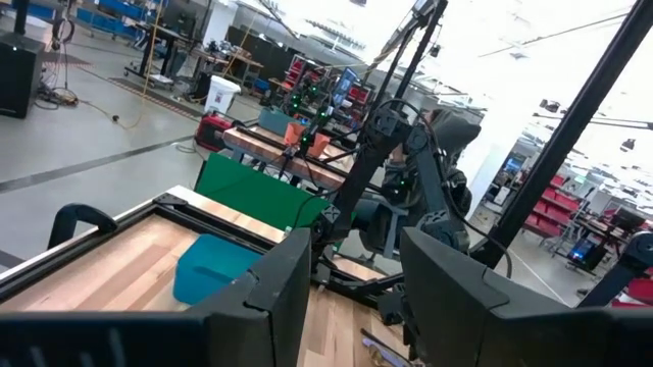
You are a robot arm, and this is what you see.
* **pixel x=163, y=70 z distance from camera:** 534.1 cm
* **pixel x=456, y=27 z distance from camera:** 475.6 cm
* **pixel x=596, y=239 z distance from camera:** 505.2 cm
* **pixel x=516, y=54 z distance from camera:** 461.5 cm
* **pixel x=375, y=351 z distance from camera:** 63.4 cm
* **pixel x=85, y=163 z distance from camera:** 259.1 cm
